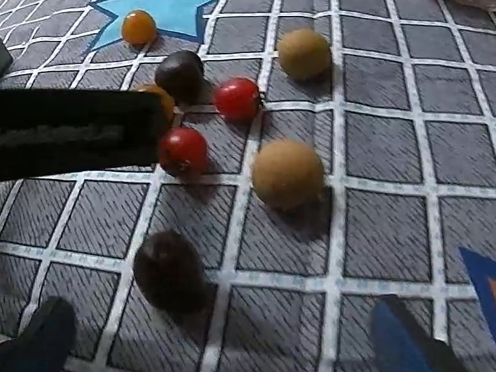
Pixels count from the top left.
If a robot that mixes up left and right were told to grab the one on the left in this view, which of the red tomato at (x=182, y=149) or the tan fruit at (x=288, y=173) would it grab?
a: the tan fruit
b: the red tomato
=> a
If the dark fruit at (x=170, y=279) were pulled directly toward the tan fruit at (x=288, y=173), would it move to the left or right in the image?
a: left
b: right
=> b
